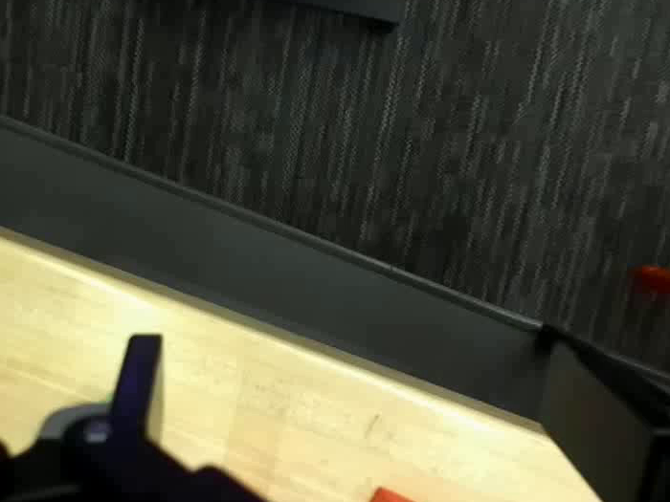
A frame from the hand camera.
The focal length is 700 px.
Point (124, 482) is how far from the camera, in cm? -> 9.4 centimetres
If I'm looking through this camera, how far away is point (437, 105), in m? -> 1.408 metres
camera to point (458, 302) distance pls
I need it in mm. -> 1486 millimetres
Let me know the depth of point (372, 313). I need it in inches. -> 58.1 inches
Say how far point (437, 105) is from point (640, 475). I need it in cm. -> 132.1 centimetres
